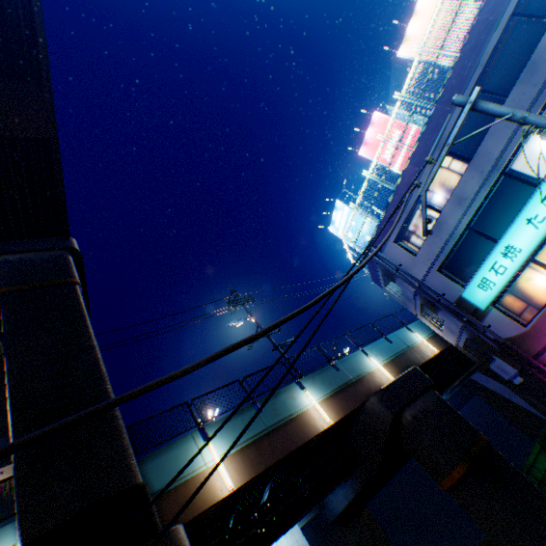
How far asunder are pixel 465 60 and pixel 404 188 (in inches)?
242

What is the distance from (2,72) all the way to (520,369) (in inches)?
1050

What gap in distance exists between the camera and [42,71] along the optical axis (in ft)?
46.7

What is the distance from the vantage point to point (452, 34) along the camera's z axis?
15657 millimetres

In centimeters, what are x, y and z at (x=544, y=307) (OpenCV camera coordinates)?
(1174, 149, 1292)

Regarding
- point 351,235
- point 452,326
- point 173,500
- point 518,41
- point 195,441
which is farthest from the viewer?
point 351,235

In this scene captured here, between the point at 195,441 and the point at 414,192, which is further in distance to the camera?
the point at 414,192

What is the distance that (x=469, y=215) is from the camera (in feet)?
48.3

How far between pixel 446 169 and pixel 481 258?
4.93 metres

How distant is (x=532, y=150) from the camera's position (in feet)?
42.4

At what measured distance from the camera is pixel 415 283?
17467 mm

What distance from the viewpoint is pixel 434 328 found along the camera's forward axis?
1936 cm

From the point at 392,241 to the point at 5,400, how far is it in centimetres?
2720

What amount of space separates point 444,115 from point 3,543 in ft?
74.5

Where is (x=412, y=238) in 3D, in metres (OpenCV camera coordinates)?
(8.20, -1.99, 17.85)

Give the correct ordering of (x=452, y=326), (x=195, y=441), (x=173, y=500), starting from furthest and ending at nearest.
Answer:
1. (x=452, y=326)
2. (x=195, y=441)
3. (x=173, y=500)

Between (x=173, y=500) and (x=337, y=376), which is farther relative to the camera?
(x=337, y=376)

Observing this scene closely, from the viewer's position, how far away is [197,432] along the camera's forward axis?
478 inches

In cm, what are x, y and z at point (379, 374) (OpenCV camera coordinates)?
(595, 568, 1696)

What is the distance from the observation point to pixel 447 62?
1607 cm

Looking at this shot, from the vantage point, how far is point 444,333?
60.9 ft

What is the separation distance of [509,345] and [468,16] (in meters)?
16.2

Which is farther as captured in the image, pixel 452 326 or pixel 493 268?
pixel 452 326
